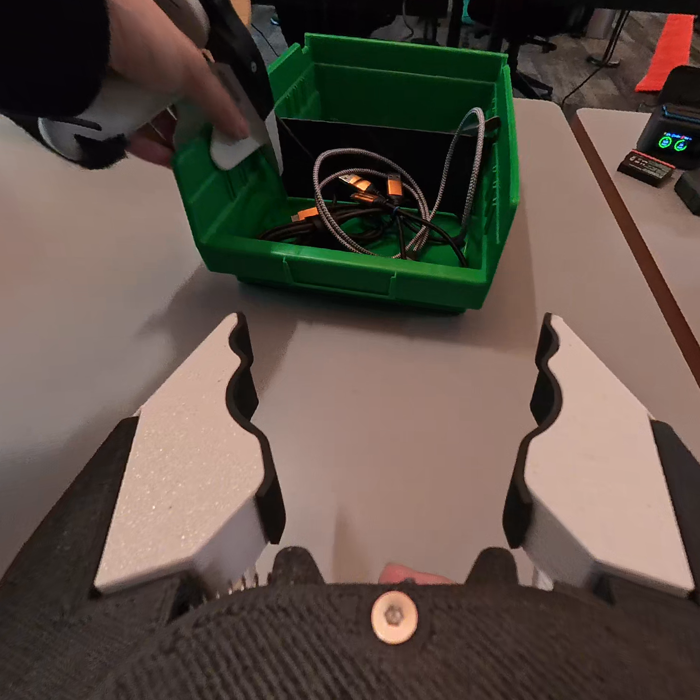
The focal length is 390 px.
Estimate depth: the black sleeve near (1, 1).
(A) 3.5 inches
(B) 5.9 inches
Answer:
(B)
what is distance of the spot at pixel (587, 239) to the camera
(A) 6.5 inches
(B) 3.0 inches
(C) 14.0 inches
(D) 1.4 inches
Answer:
(C)
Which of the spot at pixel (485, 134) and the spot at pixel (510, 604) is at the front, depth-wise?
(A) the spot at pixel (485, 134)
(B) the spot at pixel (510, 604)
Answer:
(B)
